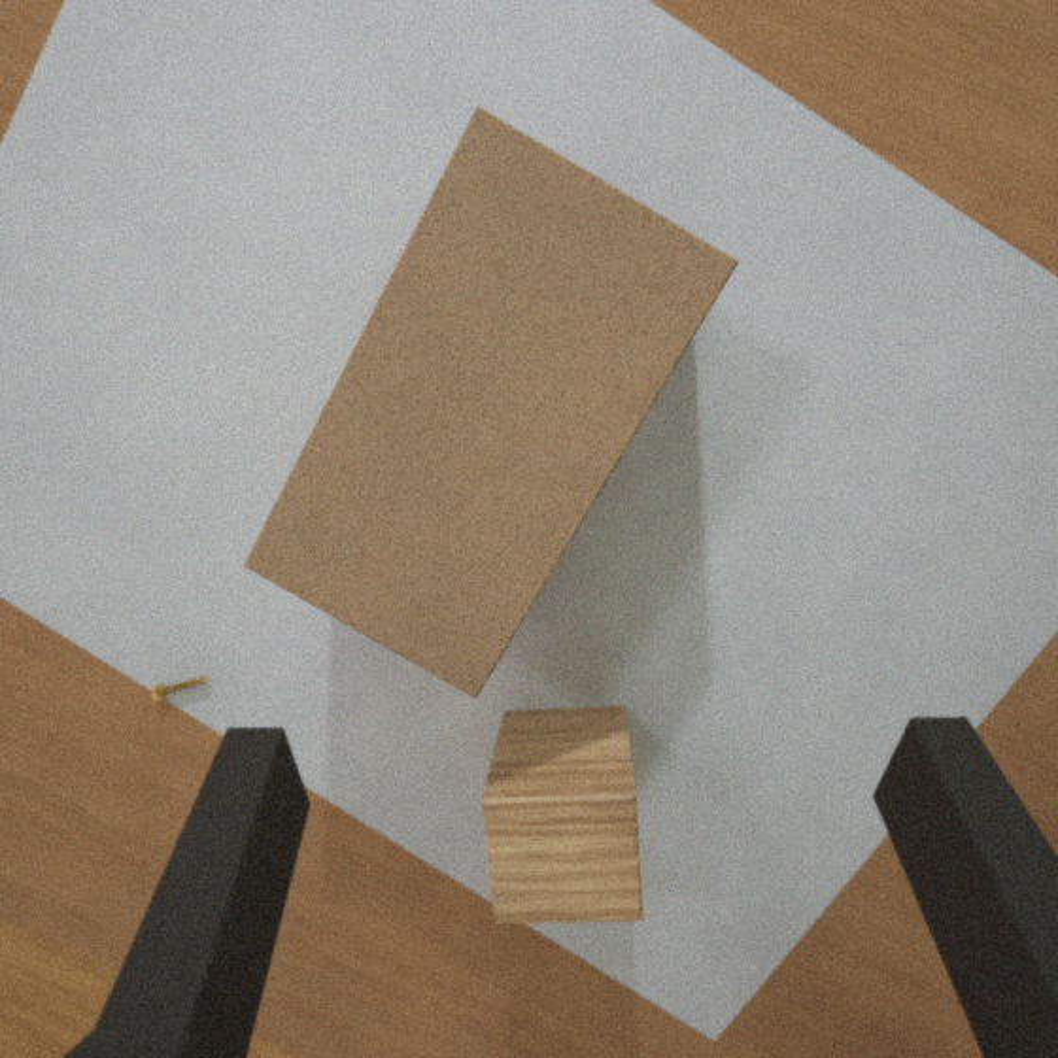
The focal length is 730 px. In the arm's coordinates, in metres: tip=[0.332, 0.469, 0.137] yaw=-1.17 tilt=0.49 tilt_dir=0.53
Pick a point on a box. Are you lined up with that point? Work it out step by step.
Box: pixel (486, 403)
Where the gripper would land: (585, 544)
Error right in the image ~ -0.030 m
Error up in the image ~ 0.059 m
Image right, in the arm's axes = (cos(yaw), sin(yaw)) = (cos(-1.17), sin(-1.17)) = (0.390, -0.921)
Image up, in the arm's axes = (-sin(yaw), cos(yaw)) = (0.921, 0.390)
Move = error right * image right + error up * image up = -0.030 * (0.390, -0.921) + 0.059 * (0.921, 0.390) = (0.043, 0.051) m
Target = tip + move = (0.332, 0.469) + (0.043, 0.051) = (0.375, 0.520) m
Length of the move = sqrt(0.043**2 + 0.051**2) = 0.067 m
Lined up (within 0.02 m)? 0.067 >= 0.02, so no
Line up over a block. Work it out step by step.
Block: pixel (563, 819)
Where the gripper would land: (585, 544)
Error right in the image ~ -0.009 m
Error up in the image ~ -0.082 m
Image right, in the arm's axes = (cos(yaw), sin(yaw)) = (cos(-1.17), sin(-1.17)) = (0.390, -0.921)
Image up, in the arm's axes = (-sin(yaw), cos(yaw)) = (0.921, 0.390)
Move = error right * image right + error up * image up = -0.009 * (0.390, -0.921) + (-0.082) * (0.921, 0.390) = (-0.079, -0.024) m
Target = tip + move = (0.332, 0.469) + (-0.079, -0.024) = (0.253, 0.445) m
Length of the move = sqrt((-0.079)**2 + (-0.024)**2) = 0.083 m
Lined up already (within 0.02 m)? 0.083 >= 0.02, so no
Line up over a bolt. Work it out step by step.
Bolt: pixel (163, 690)
Where the gripper would land: (585, 544)
Error right in the image ~ -0.193 m
Error up in the image ~ -0.067 m
Image right, in the arm's axes = (cos(yaw), sin(yaw)) = (cos(-1.17), sin(-1.17)) = (0.390, -0.921)
Image up, in the arm's axes = (-sin(yaw), cos(yaw)) = (0.921, 0.390)
Move = error right * image right + error up * image up = -0.193 * (0.390, -0.921) + (-0.067) * (0.921, 0.390) = (-0.137, 0.152) m
Target = tip + move = (0.332, 0.469) + (-0.137, 0.152) = (0.195, 0.621) m
Length of the move = sqrt((-0.137)**2 + 0.152**2) = 0.205 m
Lined up already (within 0.02 m)? 0.205 >= 0.02, so no
